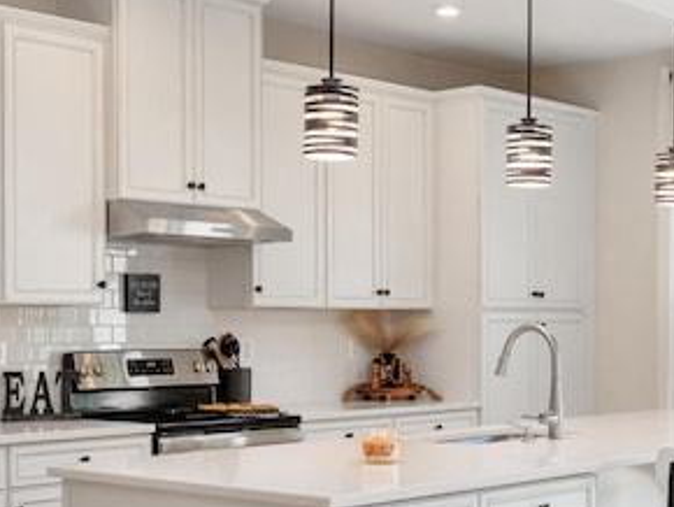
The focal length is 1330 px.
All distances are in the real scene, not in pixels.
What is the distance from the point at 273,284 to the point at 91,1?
1.46 m

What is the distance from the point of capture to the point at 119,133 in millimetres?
5415

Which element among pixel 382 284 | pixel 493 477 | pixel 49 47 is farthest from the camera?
pixel 382 284

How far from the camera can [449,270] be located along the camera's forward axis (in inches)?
271

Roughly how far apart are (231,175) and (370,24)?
125 centimetres

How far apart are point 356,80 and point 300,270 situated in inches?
38.8

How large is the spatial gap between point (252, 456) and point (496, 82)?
14.4 ft

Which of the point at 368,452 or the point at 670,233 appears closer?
the point at 368,452

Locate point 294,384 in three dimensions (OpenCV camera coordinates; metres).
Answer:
(-0.21, 0.65, 6.58)

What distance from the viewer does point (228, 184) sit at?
5.81 m

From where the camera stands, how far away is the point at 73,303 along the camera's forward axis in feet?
17.5

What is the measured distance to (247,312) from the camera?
6.39 meters

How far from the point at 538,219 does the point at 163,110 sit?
2.35 metres

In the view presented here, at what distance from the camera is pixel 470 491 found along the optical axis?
330 centimetres

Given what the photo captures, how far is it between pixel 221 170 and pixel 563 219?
2.24 metres

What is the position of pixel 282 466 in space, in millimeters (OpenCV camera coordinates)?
(-144, 561, 3502)

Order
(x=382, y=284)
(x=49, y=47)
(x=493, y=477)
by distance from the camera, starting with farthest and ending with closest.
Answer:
(x=382, y=284) → (x=49, y=47) → (x=493, y=477)

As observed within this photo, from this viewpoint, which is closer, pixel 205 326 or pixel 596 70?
pixel 205 326

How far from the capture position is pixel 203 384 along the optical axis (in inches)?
242

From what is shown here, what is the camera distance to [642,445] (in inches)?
161

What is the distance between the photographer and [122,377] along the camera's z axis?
19.1ft

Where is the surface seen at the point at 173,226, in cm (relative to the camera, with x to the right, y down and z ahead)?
(-65, -10, 541)

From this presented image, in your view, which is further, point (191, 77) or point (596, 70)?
point (596, 70)
